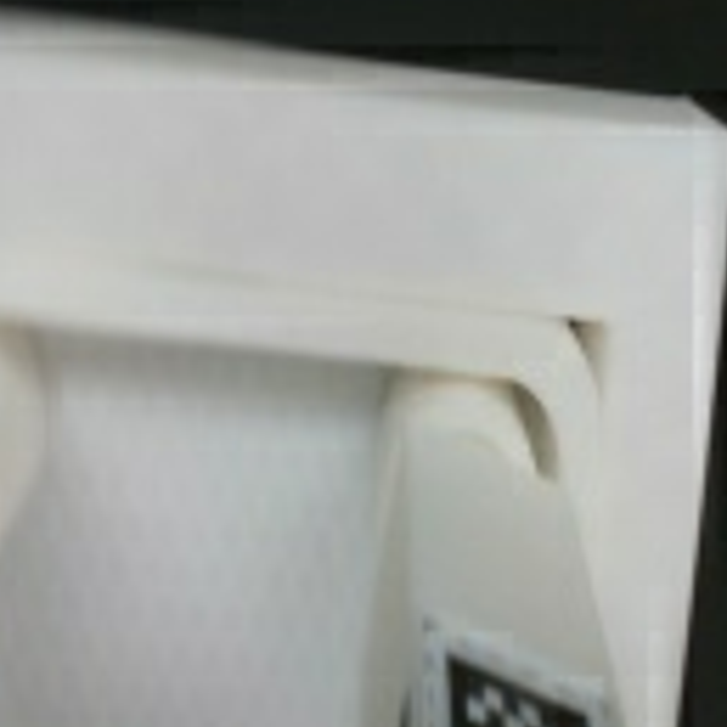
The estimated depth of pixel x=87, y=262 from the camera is 16.2 cm.
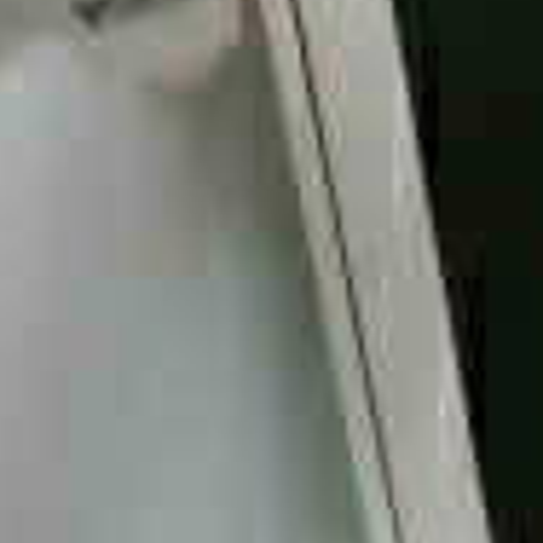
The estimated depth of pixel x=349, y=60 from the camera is 21.5 cm.
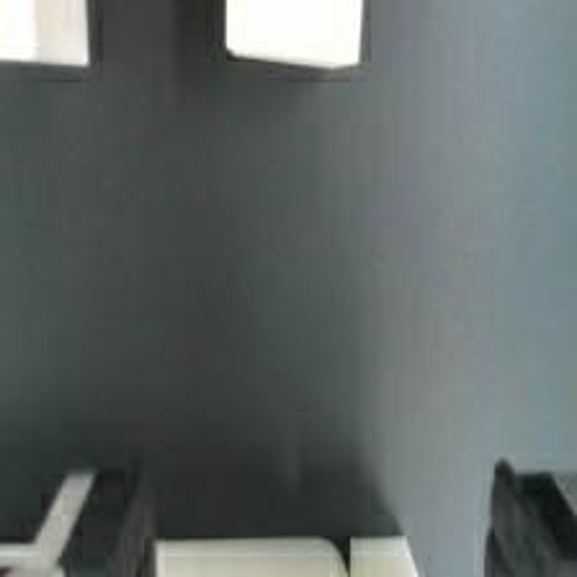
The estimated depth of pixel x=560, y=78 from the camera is 13.2 cm.
